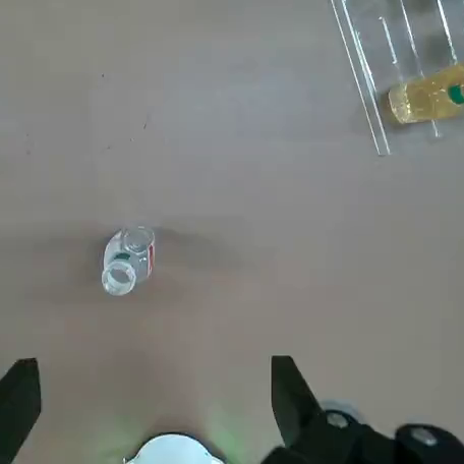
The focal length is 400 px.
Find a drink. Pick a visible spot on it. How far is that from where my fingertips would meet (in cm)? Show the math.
Where the fingertips would meet: at (158, 359), depth ≈ 15.6 cm
Drink: at (440, 97), depth ≈ 49.2 cm
Forward = object depth - fingertip depth = 49.2 - 15.6 = 33.6 cm
Right of the fingertips ≈ 33.6 cm
Down from the fingertips ≈ -21.2 cm
Distance = √(forward² + right² + down²) = √(33.6² + 33.6² + (-21.2)²) = 52.0 cm
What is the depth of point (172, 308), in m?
0.686
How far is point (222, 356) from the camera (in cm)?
69.9
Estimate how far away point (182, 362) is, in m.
0.703
